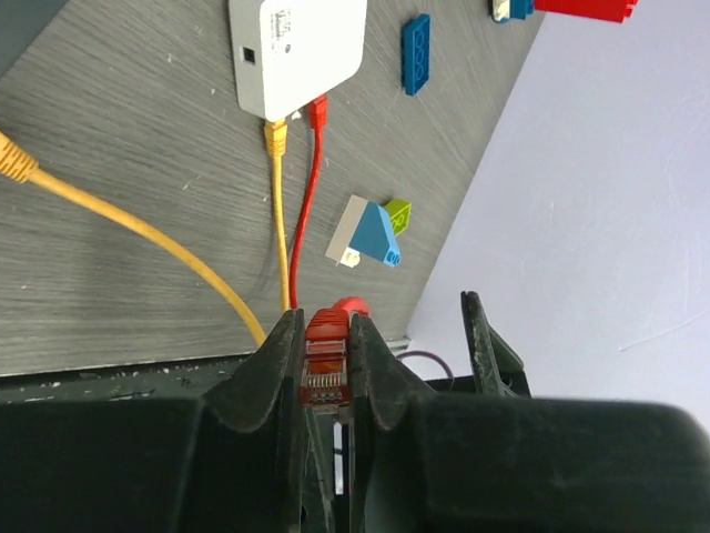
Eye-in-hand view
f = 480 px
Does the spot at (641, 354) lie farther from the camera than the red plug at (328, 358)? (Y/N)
Y.
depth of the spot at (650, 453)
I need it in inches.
About 1.3 inches.
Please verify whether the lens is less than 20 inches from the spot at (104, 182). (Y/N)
Y.
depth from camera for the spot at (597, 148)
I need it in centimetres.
About 77.1 centimetres.
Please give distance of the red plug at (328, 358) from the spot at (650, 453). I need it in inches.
About 3.7 inches.
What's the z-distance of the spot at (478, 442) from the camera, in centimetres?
About 3.3 centimetres.
